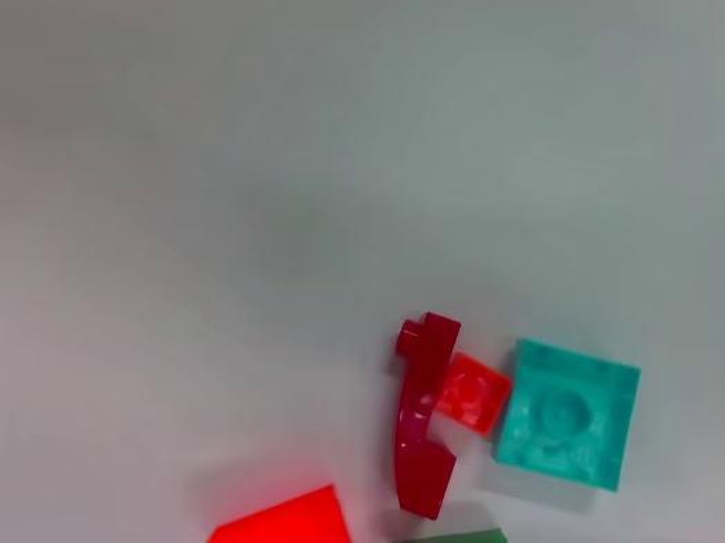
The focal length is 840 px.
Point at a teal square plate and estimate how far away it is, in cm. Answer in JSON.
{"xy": [569, 412], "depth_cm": 21.7}
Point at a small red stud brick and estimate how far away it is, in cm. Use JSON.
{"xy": [468, 395], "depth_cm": 21.3}
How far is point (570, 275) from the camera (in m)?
0.232
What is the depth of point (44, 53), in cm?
22.5
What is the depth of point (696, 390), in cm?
23.1
